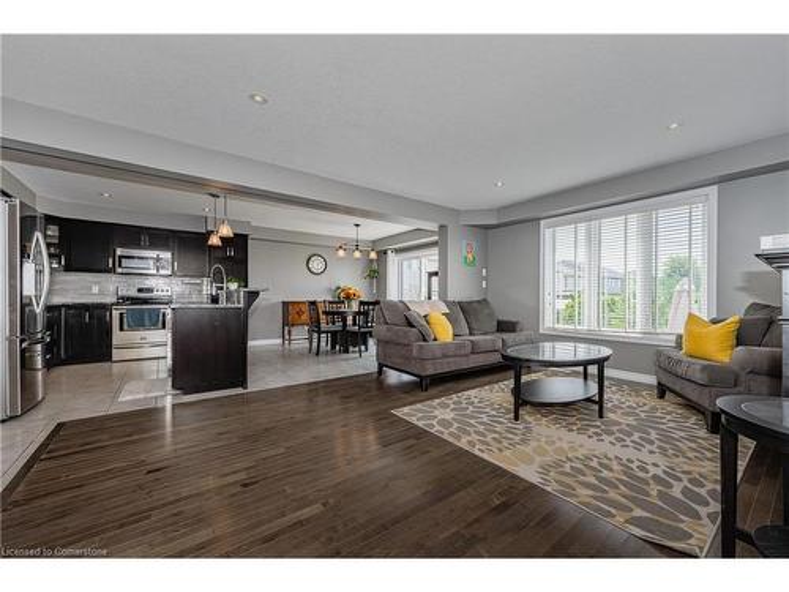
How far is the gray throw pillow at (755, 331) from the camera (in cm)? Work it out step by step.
Endpoints: (739, 322), (773, 322)
Actual span: about 30.0 cm
Span in pixels = 773 - 739 = 34 px
Focal length: about 330 px
Depth = focal length * actual span / span in pixels = 330 * 30.0 / 34 = 291.2 cm
